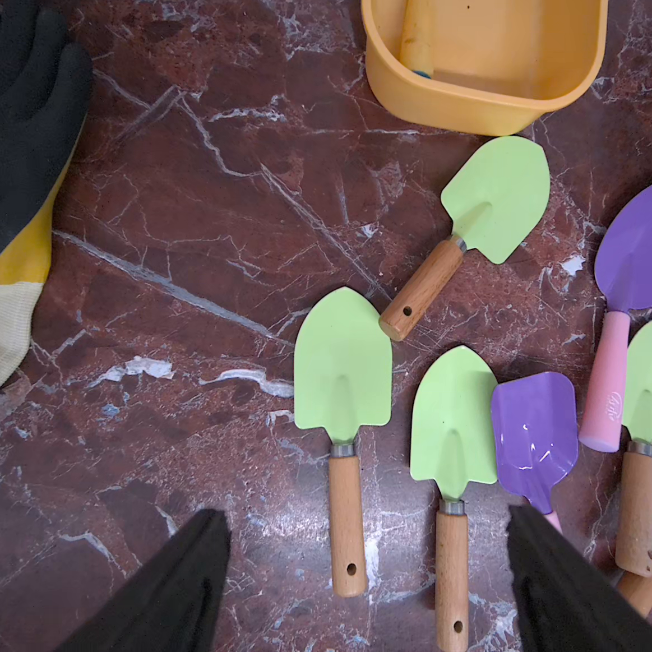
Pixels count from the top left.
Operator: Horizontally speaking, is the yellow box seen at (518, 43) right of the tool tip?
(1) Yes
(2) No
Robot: 1
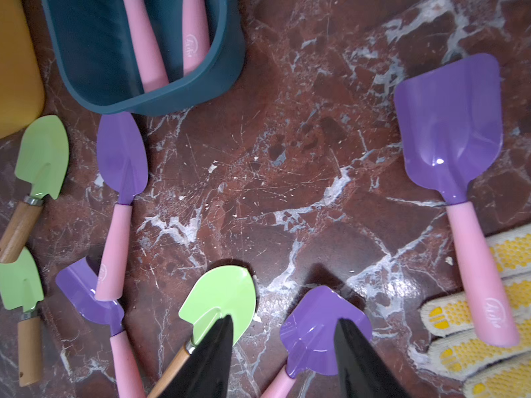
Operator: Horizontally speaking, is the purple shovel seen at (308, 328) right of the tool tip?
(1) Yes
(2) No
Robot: 1
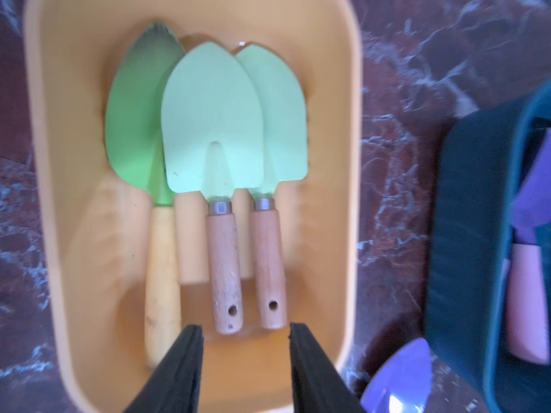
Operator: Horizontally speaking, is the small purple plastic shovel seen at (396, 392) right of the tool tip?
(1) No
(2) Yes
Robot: 2
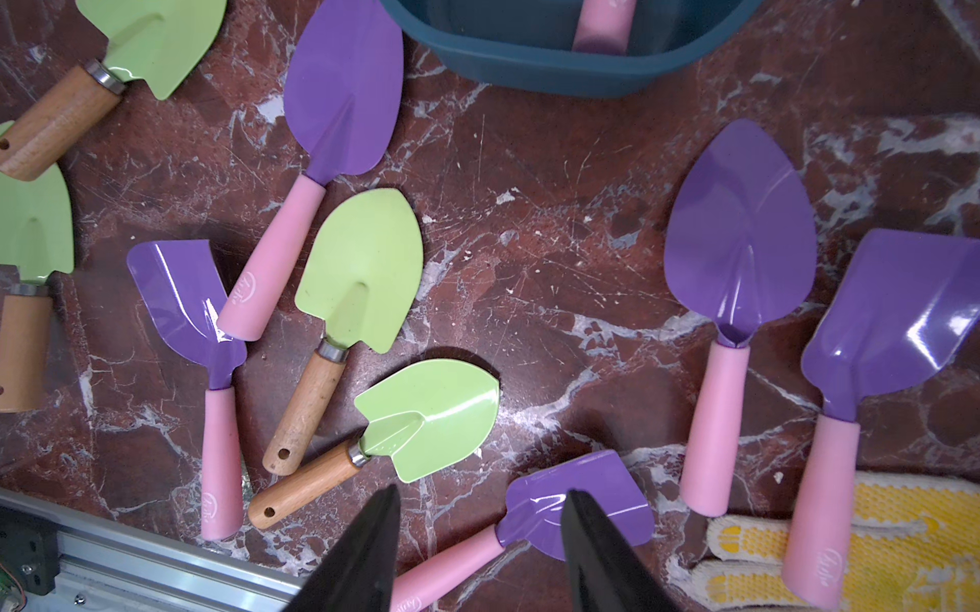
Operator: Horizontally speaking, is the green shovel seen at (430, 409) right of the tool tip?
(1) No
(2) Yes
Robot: 1
